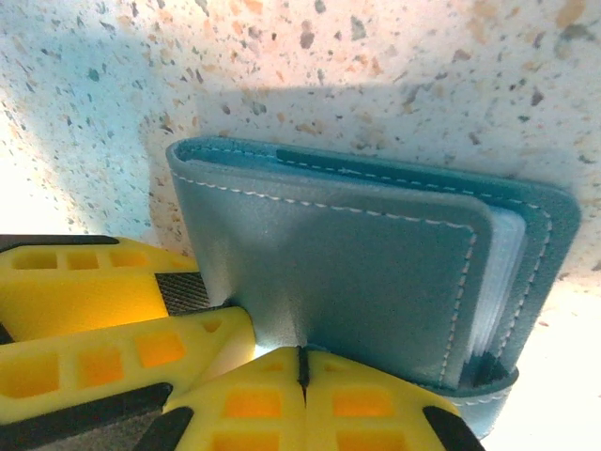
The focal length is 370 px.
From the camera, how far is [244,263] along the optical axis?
86 mm

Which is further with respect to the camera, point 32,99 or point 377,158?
point 32,99

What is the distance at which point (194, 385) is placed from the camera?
0.239ft

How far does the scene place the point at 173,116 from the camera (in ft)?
0.302

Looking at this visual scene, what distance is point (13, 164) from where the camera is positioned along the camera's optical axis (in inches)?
5.50

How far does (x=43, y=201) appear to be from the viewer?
145mm

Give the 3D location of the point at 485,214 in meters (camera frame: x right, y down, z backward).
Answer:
(0.029, -0.002, -0.057)

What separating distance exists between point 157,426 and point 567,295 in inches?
3.14

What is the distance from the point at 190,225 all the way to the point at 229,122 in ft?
0.087

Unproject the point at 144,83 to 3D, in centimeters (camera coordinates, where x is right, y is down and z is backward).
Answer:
(-3.9, -3.6, -9.0)

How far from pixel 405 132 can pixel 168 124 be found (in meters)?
0.060

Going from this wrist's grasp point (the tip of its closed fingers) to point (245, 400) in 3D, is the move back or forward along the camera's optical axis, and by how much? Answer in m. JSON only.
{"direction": "back", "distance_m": 0.023}

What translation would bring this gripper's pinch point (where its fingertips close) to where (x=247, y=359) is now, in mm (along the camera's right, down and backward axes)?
(-16, 0, -5)

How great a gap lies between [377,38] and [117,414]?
3.08 inches

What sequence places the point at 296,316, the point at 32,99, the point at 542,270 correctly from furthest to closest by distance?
the point at 32,99 → the point at 296,316 → the point at 542,270

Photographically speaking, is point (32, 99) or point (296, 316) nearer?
point (296, 316)

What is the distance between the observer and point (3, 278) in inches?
3.44

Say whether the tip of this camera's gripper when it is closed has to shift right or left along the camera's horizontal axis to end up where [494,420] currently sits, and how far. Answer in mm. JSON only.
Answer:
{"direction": "right", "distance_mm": 43}

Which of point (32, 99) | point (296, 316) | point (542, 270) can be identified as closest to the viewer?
point (542, 270)

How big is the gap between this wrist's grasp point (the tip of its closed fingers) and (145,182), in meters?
0.071

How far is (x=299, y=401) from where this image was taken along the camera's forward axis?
0.065 m

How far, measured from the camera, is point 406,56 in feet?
0.205

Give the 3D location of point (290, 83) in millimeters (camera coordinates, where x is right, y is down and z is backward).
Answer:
(-2, -30, -74)

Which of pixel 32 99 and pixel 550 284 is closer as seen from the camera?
pixel 550 284

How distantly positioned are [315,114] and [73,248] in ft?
0.264

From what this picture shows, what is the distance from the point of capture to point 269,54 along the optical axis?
2.86 inches

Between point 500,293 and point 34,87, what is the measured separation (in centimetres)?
13.6
